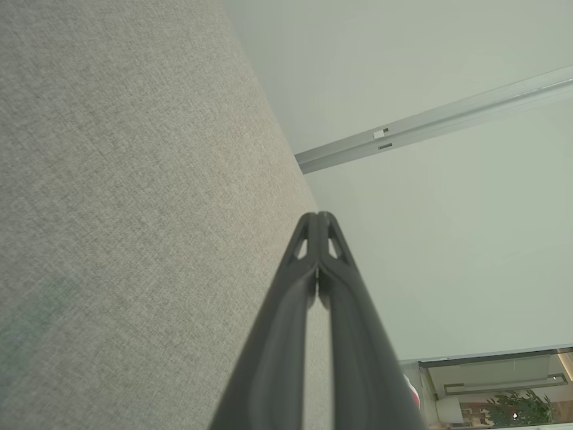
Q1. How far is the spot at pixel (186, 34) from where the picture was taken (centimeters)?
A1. It's roughly 23.8 centimeters from the lens.

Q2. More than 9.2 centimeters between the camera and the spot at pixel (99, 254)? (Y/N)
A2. Y

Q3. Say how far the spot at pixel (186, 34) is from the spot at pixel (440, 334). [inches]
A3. approx 45.1 inches

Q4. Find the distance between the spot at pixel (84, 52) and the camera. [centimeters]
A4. About 15.3 centimeters.

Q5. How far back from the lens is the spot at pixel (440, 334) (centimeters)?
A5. The depth is 100.1 centimeters.

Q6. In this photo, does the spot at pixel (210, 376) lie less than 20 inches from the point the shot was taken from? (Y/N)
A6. Y

